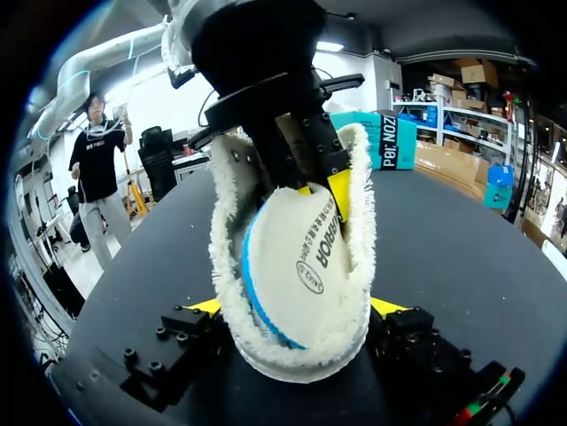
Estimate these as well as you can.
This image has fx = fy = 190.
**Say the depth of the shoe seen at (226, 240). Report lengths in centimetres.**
Approximately 8.7 centimetres.

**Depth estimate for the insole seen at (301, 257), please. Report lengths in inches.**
It's roughly 3.2 inches from the lens.

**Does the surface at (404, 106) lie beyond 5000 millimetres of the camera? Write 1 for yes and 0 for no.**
0

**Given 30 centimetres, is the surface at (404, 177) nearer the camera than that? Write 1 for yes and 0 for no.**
0

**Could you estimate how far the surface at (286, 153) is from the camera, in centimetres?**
I'd say 11.1 centimetres.

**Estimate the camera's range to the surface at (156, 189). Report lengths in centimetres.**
The camera is 156.6 centimetres from the surface at (156, 189).

